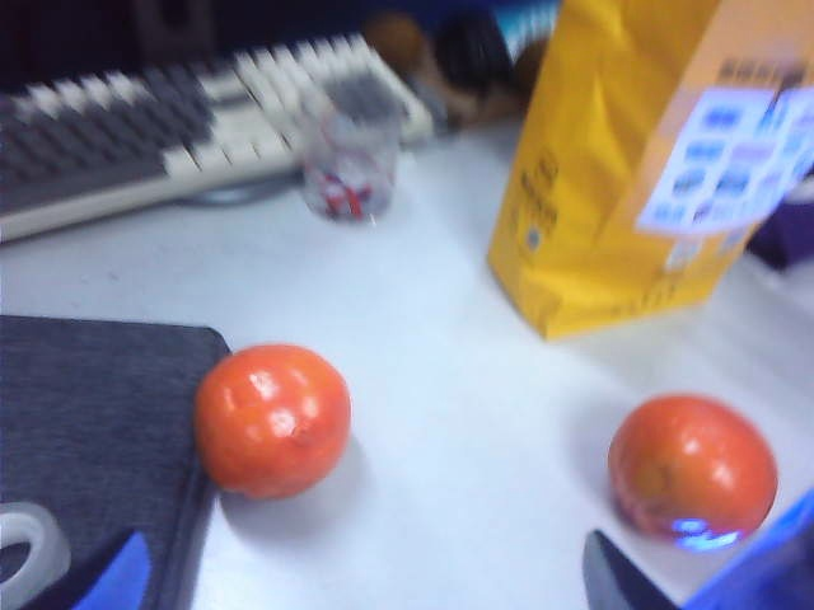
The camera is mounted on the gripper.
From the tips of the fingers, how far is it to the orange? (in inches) 8.7 in
